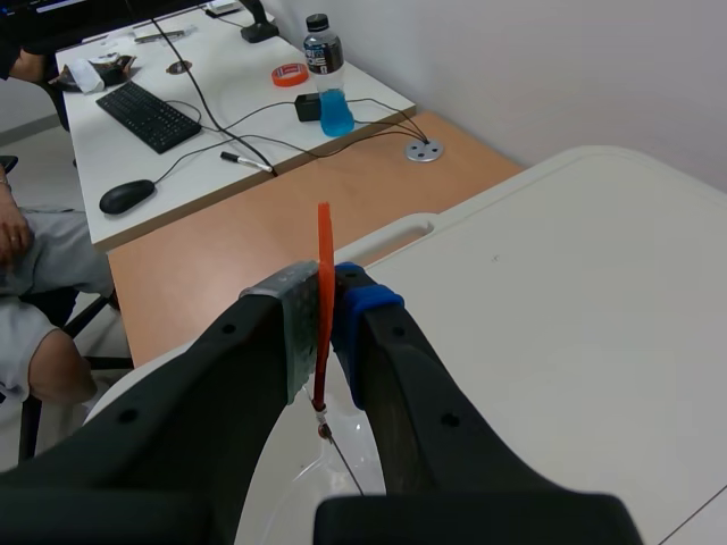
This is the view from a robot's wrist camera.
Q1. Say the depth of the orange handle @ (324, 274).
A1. 117 millimetres

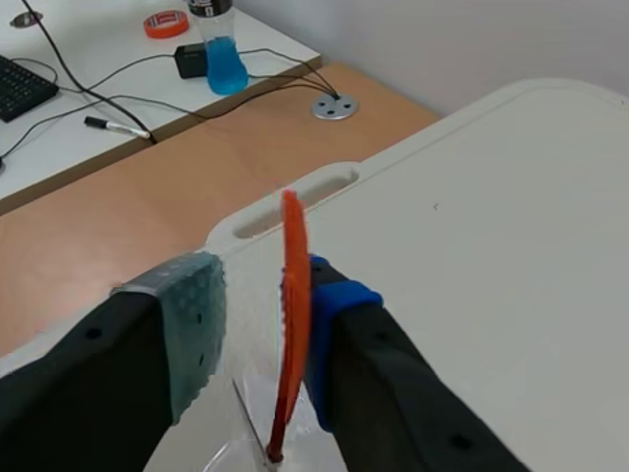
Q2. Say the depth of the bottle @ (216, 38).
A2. 874 millimetres

